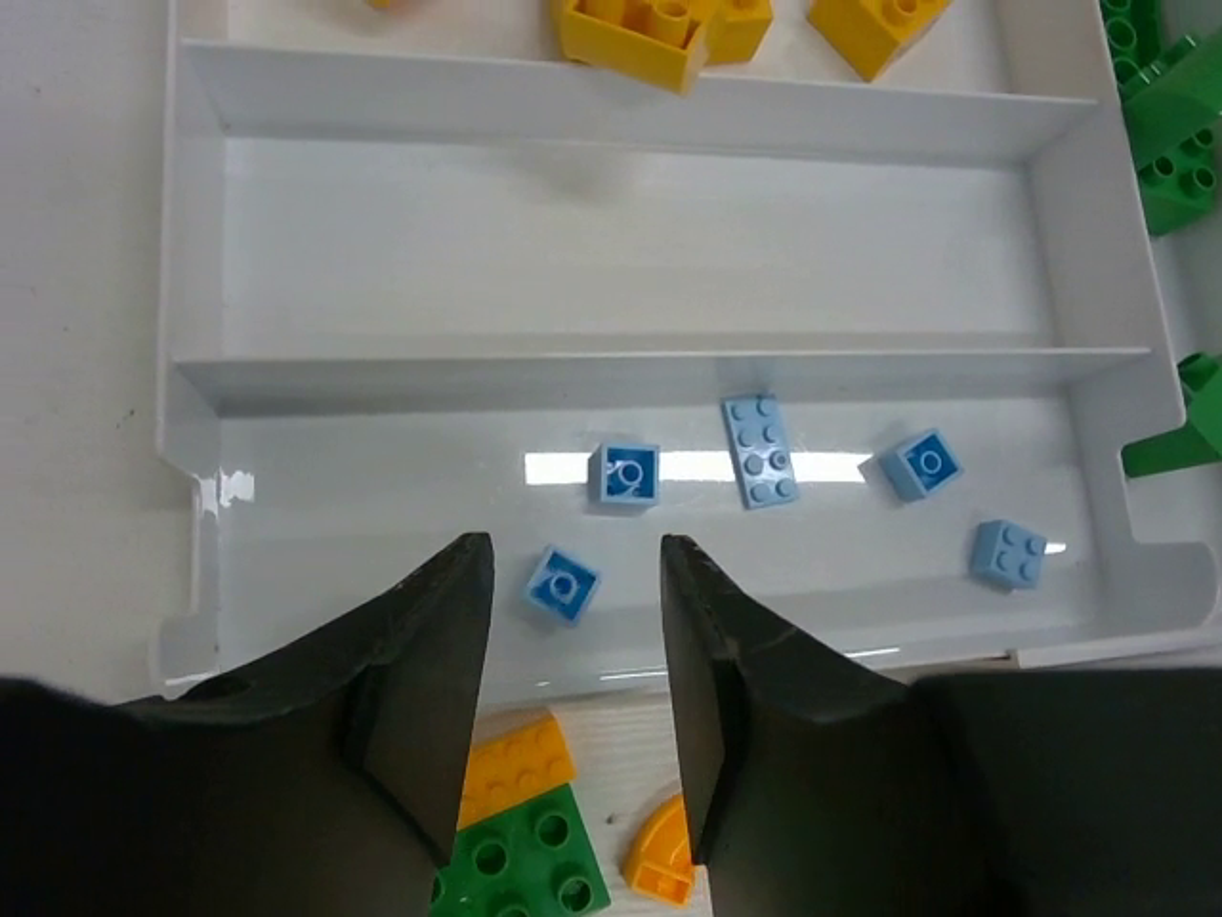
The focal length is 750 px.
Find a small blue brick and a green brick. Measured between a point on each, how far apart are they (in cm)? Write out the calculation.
Small blue brick: at (1007, 554), depth ≈ 21.5 cm
Green brick: at (520, 864), depth ≈ 17.9 cm
Difference in the image plane ≈ 15.4 cm
Depth difference = 21.5 − 17.9 = 3.6 cm
Distance = √(difference in the image plane² + depth difference²) = √(15.4² + 3.6²) = 15.8 cm
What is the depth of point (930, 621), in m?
0.220
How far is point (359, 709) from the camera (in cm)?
7.0
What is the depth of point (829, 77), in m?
0.248
